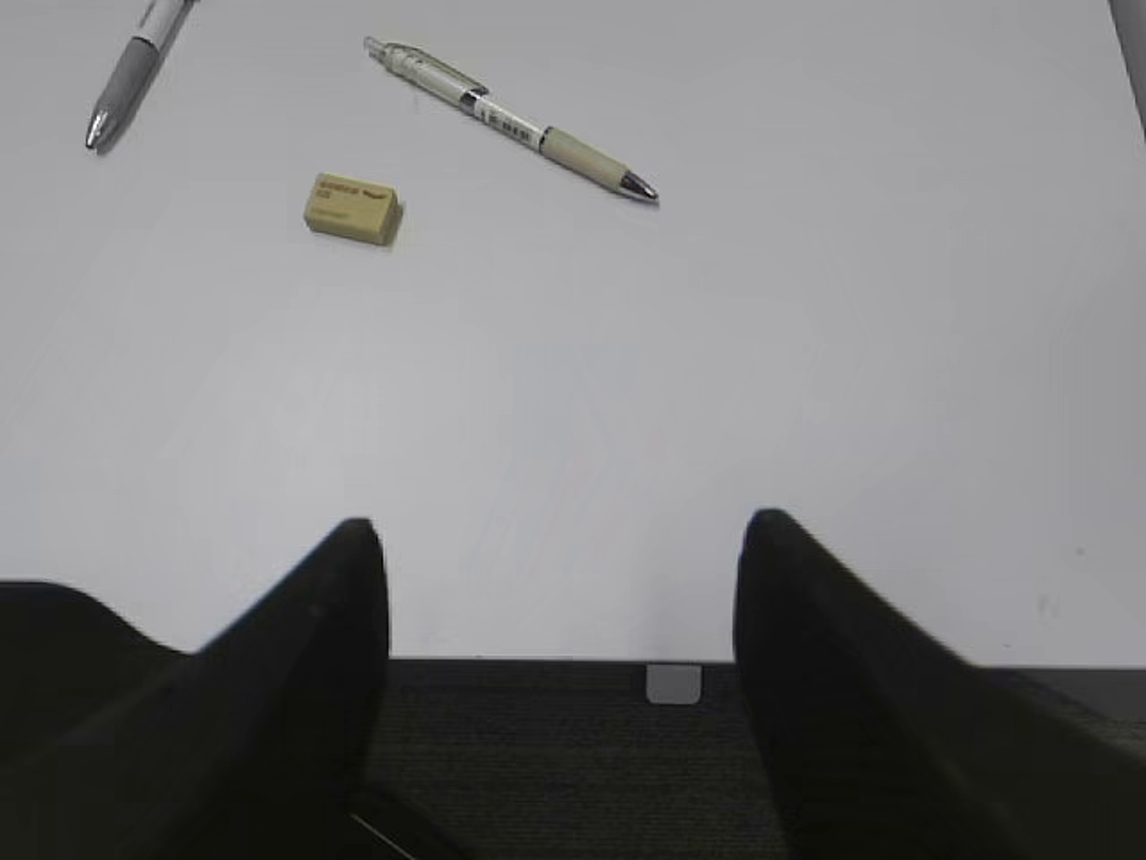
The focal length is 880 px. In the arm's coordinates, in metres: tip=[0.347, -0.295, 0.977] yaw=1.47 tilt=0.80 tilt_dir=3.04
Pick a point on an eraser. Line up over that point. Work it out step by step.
Eraser: at (344, 206)
Going straight down, the gripper lands at: (558, 682)
Error right in the picture ≈ -0.083 m
Error up in the picture ≈ 0.180 m
Picture right, in the arm's axes = (cos(yaw), sin(yaw)) = (cos(1.47), sin(1.47)) = (0.101, 0.995)
Picture up, in the arm's axes = (-sin(yaw), cos(yaw)) = (-0.995, 0.101)
Move = error right × picture right + error up × picture up = -0.083 × (0.101, 0.995) + 0.180 × (-0.995, 0.101) = (-0.187, -0.064) m
New position = tip + move = (0.347, -0.295) + (-0.187, -0.064) = (0.160, -0.359) m
Length of the move = √((-0.187)² + (-0.064)²) = 0.198 m
Already lined up (within 0.02 m)? 0.198 ≥ 0.02, so no
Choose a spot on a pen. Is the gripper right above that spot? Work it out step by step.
Pen: at (412, 63)
Going straight down, the gripper lands at: (558, 682)
Error right in the picture ≈ -0.061 m
Error up in the picture ≈ 0.253 m
Picture right, in the arm's axes = (cos(yaw), sin(yaw)) = (cos(1.47), sin(1.47)) = (0.101, 0.995)
Picture up, in the arm's axes = (-sin(yaw), cos(yaw)) = (-0.995, 0.101)
Move = error right × picture right + error up × picture up = -0.061 × (0.101, 0.995) + 0.253 × (-0.995, 0.101) = (-0.258, -0.035) m
New position = tip + move = (0.347, -0.295) + (-0.258, -0.035) = (0.089, -0.330) m
Length of the move = √((-0.258)² + (-0.035)²) = 0.260 m
Lined up (within 0.02 m)? 0.260 ≥ 0.02, so no
